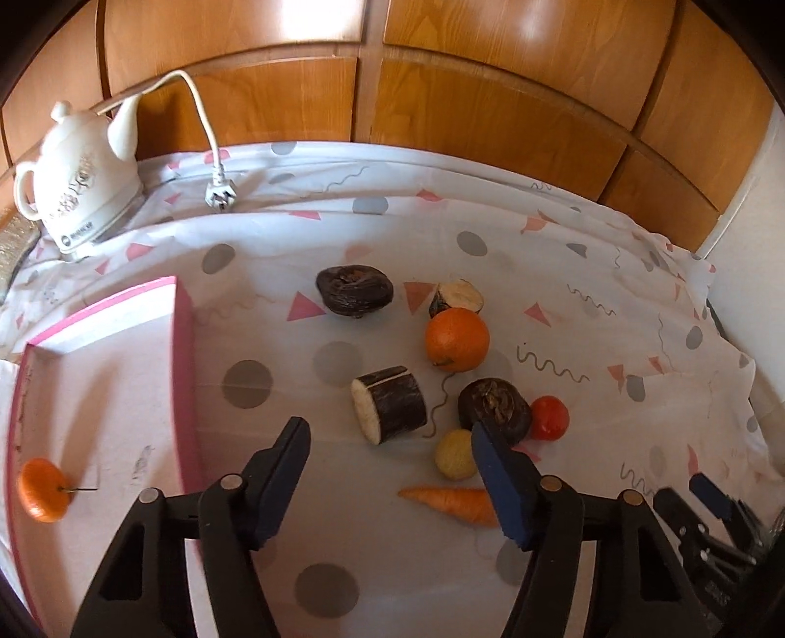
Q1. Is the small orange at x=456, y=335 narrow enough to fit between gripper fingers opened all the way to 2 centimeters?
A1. No.

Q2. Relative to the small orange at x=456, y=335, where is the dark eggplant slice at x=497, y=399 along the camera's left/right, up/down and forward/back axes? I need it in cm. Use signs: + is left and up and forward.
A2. -2.2, -3.6, -1.0

